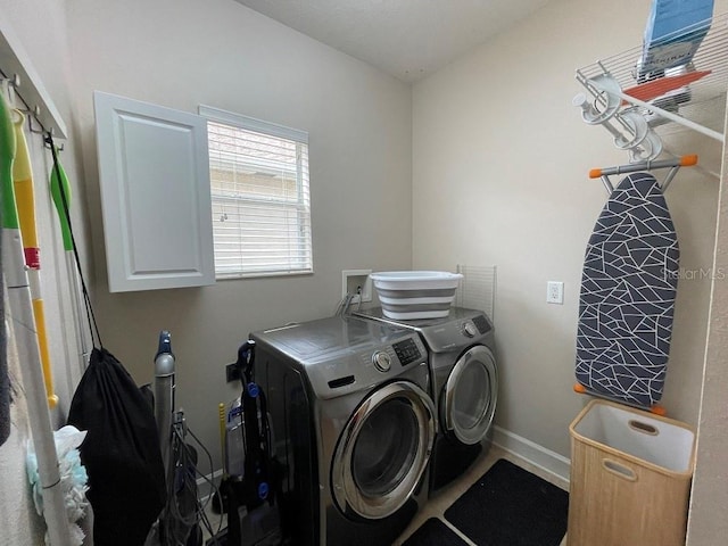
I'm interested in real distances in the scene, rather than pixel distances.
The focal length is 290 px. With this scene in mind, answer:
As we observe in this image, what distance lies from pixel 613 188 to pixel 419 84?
165 centimetres

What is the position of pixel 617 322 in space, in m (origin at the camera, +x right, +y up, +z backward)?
(1.19, -0.23, -1.37)

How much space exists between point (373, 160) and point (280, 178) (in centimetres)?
77

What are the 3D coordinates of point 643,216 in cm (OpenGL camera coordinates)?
(123, 25, -127)

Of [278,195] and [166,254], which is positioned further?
[278,195]

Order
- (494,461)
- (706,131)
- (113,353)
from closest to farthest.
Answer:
(706,131) < (113,353) < (494,461)

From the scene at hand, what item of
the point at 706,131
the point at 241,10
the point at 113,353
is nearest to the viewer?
the point at 706,131

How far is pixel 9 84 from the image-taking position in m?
0.53

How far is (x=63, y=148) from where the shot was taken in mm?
950

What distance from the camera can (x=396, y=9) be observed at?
5.38 ft

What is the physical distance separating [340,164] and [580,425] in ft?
6.71

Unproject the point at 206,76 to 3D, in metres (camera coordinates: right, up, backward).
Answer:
(-0.81, 1.01, -1.49)

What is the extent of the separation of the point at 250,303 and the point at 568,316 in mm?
1838

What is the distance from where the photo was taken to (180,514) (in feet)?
3.71

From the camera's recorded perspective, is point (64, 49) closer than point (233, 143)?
Yes

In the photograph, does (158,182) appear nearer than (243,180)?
Yes

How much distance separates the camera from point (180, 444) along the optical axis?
1.14 metres

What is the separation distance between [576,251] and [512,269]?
362mm

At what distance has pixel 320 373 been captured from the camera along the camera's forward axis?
109 centimetres

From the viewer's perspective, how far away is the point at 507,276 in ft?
6.29

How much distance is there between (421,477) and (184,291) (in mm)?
1483

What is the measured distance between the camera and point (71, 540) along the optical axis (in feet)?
1.68

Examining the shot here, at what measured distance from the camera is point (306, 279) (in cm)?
191
